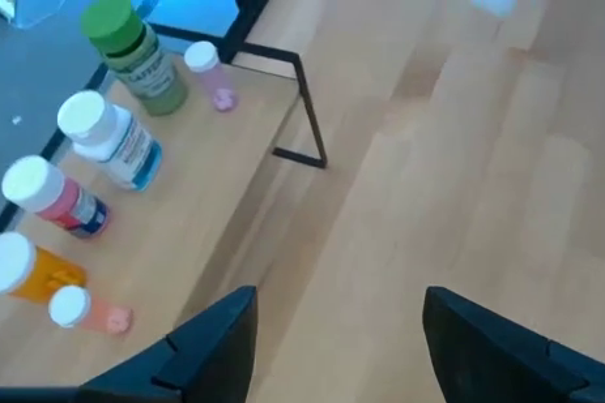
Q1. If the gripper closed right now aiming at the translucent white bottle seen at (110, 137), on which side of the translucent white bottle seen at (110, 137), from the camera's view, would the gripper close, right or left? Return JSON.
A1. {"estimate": "right"}

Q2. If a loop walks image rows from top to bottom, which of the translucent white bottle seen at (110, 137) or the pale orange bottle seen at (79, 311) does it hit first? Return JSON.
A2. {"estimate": "the translucent white bottle"}

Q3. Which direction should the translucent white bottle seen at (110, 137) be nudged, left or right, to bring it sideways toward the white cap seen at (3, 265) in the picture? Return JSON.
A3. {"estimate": "left"}

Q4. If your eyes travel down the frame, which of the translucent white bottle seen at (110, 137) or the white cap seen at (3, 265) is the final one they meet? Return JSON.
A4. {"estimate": "the white cap"}

